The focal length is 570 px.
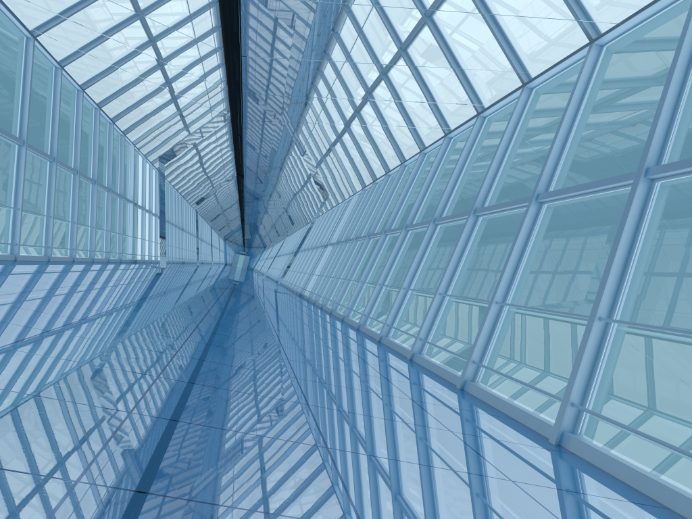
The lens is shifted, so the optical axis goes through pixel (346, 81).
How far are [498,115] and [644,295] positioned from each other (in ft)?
51.7

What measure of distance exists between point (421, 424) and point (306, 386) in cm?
97

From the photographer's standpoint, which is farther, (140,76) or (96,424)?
(140,76)

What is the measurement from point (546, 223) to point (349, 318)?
24.6 metres

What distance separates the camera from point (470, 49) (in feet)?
26.2

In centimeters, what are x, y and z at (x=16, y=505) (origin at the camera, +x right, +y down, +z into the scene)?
(-98, 126, 170)

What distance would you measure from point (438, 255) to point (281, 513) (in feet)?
81.9

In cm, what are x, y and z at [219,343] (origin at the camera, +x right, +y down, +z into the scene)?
(-128, 265, 578)

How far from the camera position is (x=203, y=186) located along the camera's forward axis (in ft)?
92.0

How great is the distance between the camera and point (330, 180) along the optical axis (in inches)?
804

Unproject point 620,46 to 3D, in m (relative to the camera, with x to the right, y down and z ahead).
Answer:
(21.97, -2.74, 45.77)

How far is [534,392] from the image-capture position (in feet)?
101

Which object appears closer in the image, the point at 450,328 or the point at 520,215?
the point at 450,328

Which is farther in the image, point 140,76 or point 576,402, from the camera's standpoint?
point 140,76

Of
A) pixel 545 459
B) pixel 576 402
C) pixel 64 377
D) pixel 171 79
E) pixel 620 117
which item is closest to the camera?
pixel 64 377

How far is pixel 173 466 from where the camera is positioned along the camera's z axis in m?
2.26

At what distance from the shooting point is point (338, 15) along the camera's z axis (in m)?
6.90

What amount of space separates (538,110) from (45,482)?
39761 millimetres

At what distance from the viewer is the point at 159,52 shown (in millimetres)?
9606

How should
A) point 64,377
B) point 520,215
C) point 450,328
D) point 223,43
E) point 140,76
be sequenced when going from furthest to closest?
point 520,215 > point 450,328 > point 140,76 > point 223,43 > point 64,377

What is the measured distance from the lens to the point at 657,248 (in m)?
39.9

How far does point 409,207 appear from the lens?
27.6m

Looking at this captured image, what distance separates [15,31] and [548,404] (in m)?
37.7
